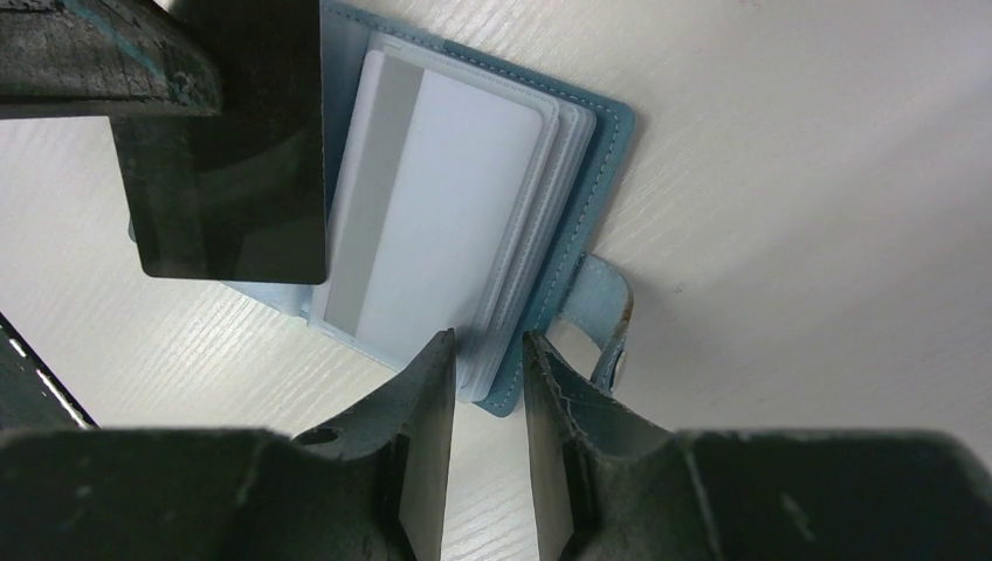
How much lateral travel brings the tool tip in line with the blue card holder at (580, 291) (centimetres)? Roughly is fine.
right: 3
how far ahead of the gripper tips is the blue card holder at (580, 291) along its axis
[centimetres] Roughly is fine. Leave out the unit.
1
